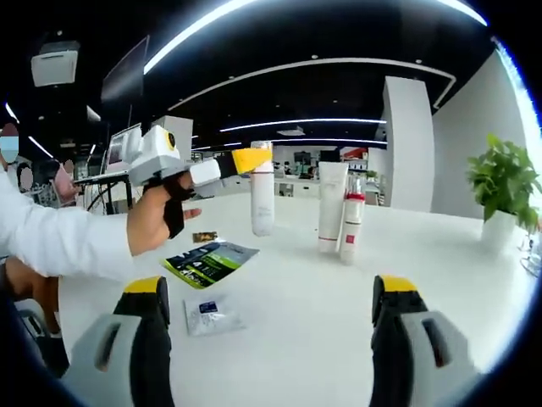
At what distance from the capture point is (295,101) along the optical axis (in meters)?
3.583

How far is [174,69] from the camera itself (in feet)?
7.095

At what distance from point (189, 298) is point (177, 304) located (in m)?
0.020

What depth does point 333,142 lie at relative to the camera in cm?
476.9

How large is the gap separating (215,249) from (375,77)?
3352 mm

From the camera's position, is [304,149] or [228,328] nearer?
[228,328]

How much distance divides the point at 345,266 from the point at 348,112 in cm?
447.5

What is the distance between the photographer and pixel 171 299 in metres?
0.189

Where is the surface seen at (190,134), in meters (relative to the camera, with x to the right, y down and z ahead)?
(-2.254, -1.949, 4.486)

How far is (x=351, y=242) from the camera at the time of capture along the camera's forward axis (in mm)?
288

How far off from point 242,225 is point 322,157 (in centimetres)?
484.5

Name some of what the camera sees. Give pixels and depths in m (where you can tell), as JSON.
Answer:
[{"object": "green-and-black packet", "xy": [209, 261], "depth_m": 0.300}, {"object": "potted plant", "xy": [506, 182]}, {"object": "white table", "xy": [339, 305], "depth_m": 0.194}, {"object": "white tube", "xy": [332, 208], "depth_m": 0.333}, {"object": "small red-banded bottle", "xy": [351, 222], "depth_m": 0.287}, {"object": "small white sachet", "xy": [209, 315], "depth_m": 0.173}]

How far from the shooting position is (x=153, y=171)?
0.172 metres

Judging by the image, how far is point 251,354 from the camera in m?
0.124

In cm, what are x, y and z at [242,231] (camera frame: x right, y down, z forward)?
(-7.5, 7.9, 48.5)

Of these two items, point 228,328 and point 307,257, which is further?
point 307,257

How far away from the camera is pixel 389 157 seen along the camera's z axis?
2.322 meters

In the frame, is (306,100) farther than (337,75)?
Yes
